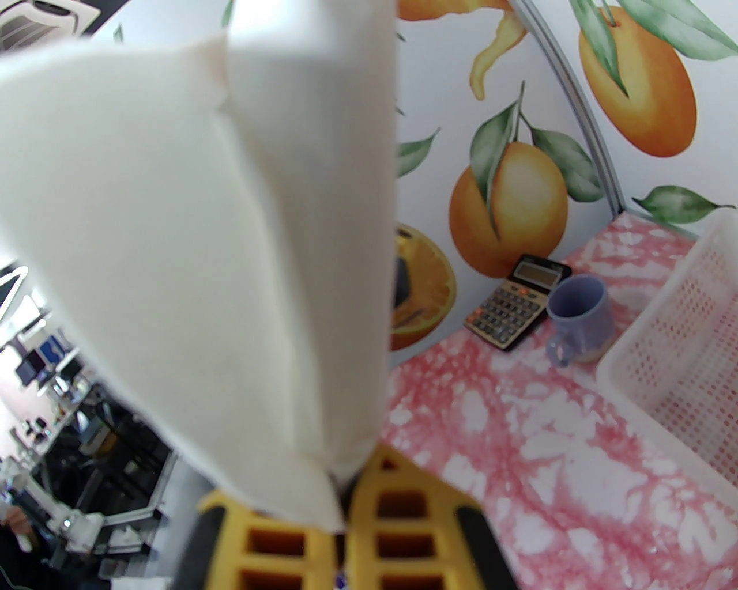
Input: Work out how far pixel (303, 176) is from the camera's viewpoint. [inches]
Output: 2.2 in
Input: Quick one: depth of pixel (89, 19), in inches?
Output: 58.4 in
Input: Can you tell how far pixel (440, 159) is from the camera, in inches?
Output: 26.3 in
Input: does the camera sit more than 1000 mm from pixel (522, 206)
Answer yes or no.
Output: No
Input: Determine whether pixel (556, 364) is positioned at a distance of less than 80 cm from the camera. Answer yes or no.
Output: Yes
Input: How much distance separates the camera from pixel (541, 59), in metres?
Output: 0.591 m
